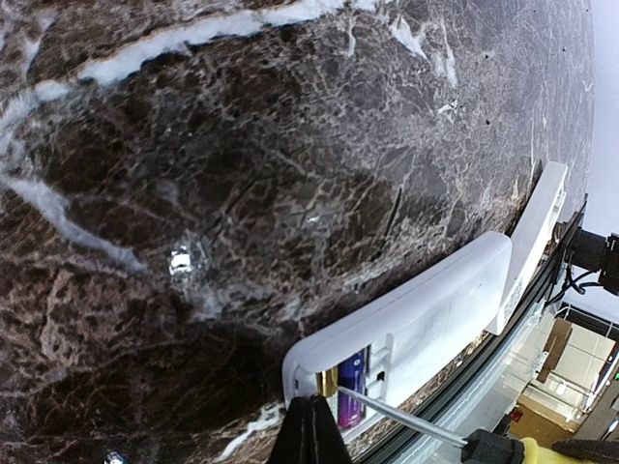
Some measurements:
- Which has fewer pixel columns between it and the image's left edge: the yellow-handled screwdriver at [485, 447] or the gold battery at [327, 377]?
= the gold battery
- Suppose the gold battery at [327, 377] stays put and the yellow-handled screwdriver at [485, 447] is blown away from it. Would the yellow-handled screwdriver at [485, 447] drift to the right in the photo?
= yes
